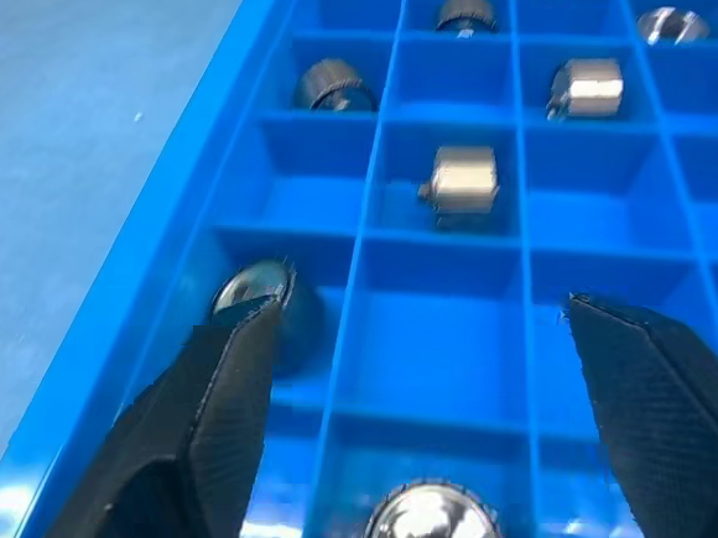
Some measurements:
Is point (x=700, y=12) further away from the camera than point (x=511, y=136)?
yes
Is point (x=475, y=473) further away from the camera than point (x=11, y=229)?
no
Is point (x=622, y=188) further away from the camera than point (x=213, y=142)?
yes
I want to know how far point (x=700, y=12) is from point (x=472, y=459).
I get 238 mm.
